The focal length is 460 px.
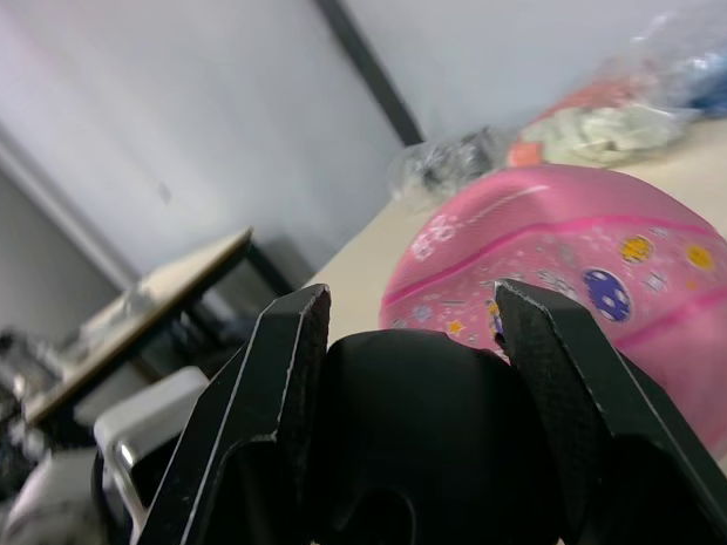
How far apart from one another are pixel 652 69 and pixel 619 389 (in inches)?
23.85

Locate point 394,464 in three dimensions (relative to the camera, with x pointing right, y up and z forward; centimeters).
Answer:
(0.4, -2.7, 6.4)

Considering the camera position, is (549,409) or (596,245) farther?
(596,245)

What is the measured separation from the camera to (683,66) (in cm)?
47.0

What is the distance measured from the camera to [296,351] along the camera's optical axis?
68 mm

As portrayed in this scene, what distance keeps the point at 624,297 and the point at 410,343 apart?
0.420 feet

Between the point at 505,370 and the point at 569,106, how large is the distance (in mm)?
593

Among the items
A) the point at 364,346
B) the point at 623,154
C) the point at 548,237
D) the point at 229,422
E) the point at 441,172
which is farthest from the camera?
the point at 441,172

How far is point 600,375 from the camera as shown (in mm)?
62

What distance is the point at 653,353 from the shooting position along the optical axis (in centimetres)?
16.5

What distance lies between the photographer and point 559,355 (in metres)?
0.068

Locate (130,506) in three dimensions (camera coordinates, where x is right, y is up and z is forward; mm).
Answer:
(-96, -96, 188)

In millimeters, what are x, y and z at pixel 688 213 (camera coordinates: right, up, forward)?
(125, 22, 173)

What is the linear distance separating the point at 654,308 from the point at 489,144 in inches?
21.36

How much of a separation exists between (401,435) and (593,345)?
31 millimetres

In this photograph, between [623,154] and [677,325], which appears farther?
[623,154]

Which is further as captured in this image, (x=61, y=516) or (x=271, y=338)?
(x=61, y=516)

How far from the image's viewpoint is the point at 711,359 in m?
0.151

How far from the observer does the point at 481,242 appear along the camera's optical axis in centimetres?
23.5

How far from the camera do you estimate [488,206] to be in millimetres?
230

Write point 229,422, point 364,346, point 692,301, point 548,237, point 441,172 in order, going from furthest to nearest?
point 441,172 → point 548,237 → point 692,301 → point 364,346 → point 229,422

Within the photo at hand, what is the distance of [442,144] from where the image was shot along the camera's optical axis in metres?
0.747

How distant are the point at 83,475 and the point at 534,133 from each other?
0.588 metres
